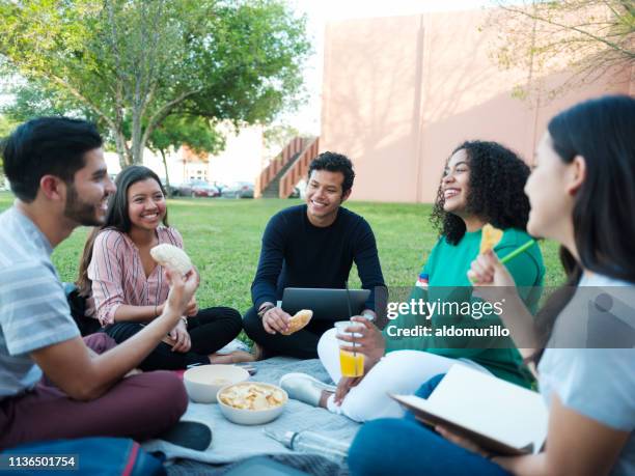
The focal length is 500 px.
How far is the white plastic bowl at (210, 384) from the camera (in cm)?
293.4
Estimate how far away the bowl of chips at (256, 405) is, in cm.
263.5
